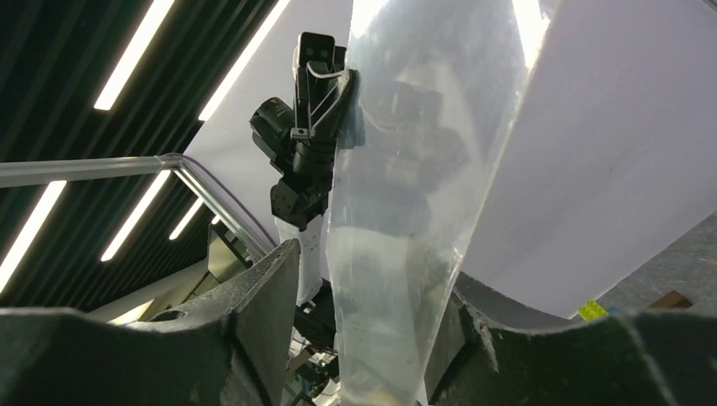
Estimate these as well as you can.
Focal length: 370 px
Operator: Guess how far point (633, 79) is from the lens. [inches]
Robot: 27.5
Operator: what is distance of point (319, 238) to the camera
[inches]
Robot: 22.4
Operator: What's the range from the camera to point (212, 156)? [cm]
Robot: 98.9
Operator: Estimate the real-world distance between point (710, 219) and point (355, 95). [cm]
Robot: 68.7
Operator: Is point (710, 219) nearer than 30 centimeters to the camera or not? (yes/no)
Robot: No.
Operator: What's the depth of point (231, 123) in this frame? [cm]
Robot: 95.2
